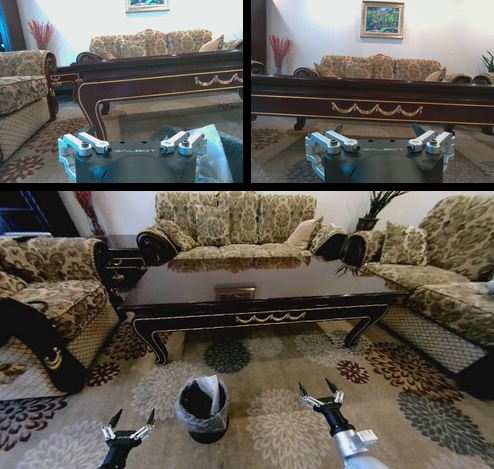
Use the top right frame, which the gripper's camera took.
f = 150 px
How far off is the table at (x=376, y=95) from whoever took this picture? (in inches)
29.4 in
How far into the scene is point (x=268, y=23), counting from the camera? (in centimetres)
281.5 cm
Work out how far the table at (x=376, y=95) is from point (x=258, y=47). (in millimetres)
2911 mm
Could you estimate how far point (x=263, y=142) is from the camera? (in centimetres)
114.4 cm
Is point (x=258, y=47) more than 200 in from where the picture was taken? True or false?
false
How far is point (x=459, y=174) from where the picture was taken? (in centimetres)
83.4 cm
